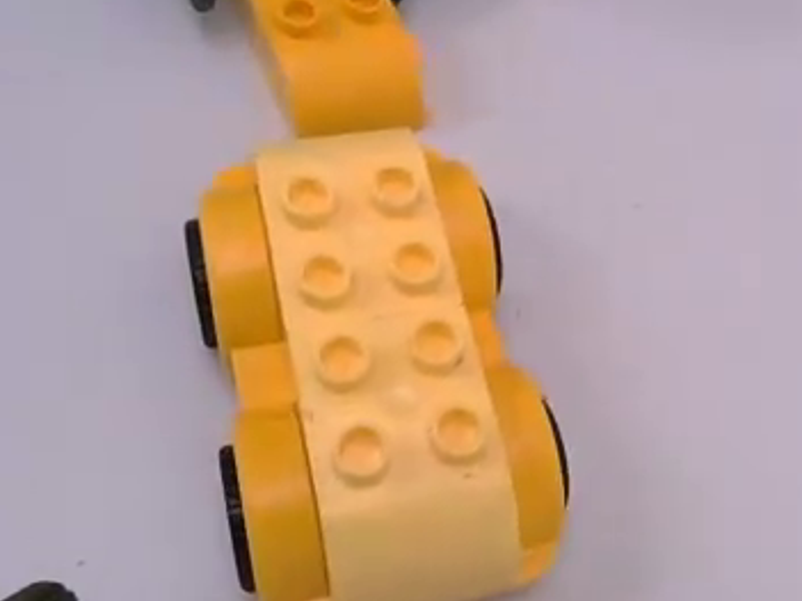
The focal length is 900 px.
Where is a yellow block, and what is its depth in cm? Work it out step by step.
Position in the image: (334, 44)
Endpoints: (261, 54), (397, 14)
Span in pixels = √((397 − 261)² + (54 − 14)²) = 142 px
Real span ≈ 3.3 cm
Depth = focal length × real span ÷ span in pixels = 900 × 3.3 ÷ 142 = 20.9 cm
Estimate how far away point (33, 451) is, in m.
0.173
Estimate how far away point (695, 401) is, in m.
0.205
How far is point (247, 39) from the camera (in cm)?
22.5
